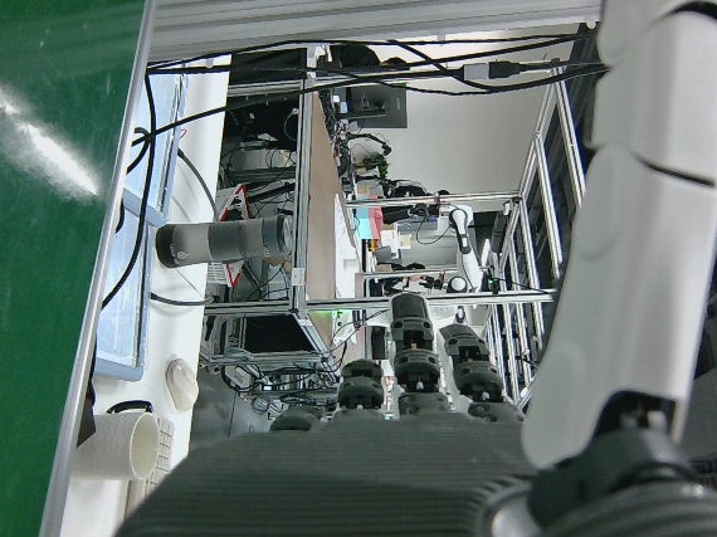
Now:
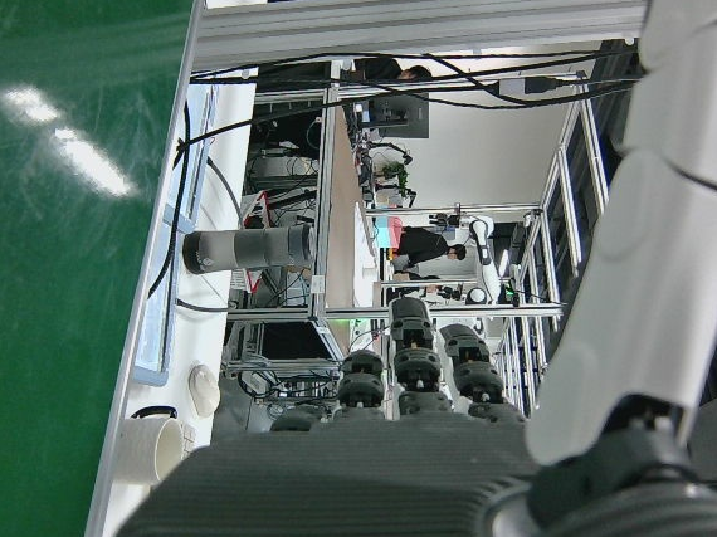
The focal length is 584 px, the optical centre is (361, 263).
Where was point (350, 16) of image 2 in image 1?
[317, 3]
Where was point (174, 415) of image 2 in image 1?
[150, 409]
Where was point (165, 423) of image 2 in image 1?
[140, 417]
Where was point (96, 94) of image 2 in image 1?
[41, 81]
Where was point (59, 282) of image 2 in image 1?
[5, 272]
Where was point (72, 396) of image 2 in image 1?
[23, 388]
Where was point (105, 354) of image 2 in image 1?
[58, 344]
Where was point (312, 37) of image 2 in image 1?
[276, 24]
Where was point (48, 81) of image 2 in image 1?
out of view
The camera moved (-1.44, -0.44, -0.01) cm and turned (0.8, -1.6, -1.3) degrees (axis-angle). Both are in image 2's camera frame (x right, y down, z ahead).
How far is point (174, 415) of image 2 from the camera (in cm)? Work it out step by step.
Same point in image 1: (150, 409)
Lens distortion: small
Without the rotation = (150, 409) rotated by (-0.8, 1.6, 1.3) degrees = (164, 412)
Disparity in x = 164 - 174 = -10 px
Pixels from centre = 164 - 361 = -197 px
Depth = (focal length · move right - pixels from centre · move ahead) / disparity = (584 · (-1.44) - (-197) · (-0.01)) / (-10) = (-840.96 - 1.97) / (-10) = -842.93 / (-10) = 84.3 cm
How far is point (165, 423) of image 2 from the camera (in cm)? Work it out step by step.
Same point in image 1: (140, 417)
Lens distortion: small
Without the rotation = (140, 417) rotated by (-0.8, 1.6, 1.3) degrees = (154, 419)
Disparity in x = 154 - 165 = -11 px
Pixels from centre = 154 - 361 = -207 px
Depth = (focal length · move right - pixels from centre · move ahead) / disparity = (584 · (-1.44) - (-207) · (-0.01)) / (-11) = (-840.96 - 2.07) / (-11) = -843.03 / (-11) = 76.6 cm
